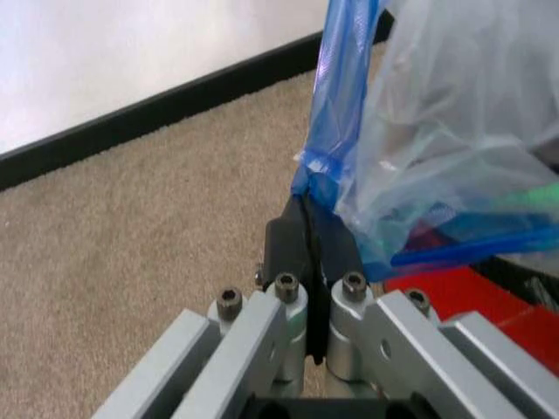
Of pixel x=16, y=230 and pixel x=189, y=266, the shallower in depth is pixel x=189, y=266.
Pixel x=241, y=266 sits 37.9 cm from the camera.
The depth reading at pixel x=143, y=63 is 45.6 cm.
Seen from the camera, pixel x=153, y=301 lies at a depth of 37.4 cm.
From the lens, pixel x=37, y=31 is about 39.3 cm away.
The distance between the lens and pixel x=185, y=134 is 50.8 cm.
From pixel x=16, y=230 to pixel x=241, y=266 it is 40.0 cm.
